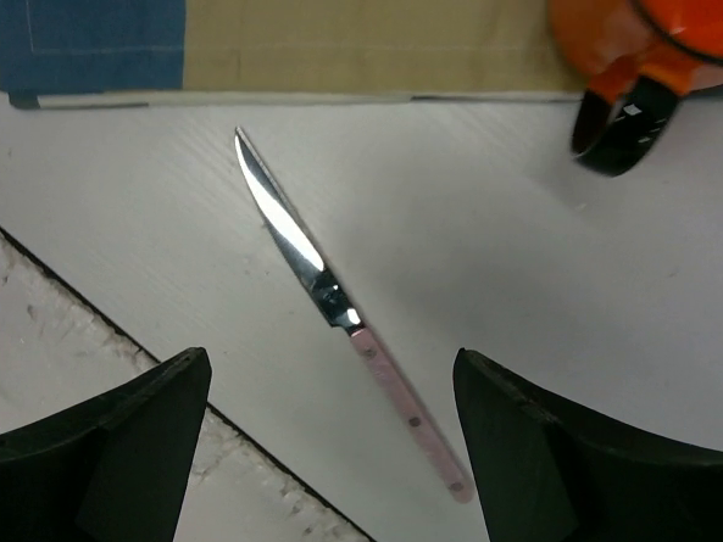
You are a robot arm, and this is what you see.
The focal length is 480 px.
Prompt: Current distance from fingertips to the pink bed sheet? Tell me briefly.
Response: I can't answer that: there isn't a pink bed sheet in the photo.

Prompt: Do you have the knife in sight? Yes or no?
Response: Yes

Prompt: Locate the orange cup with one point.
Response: (626, 37)

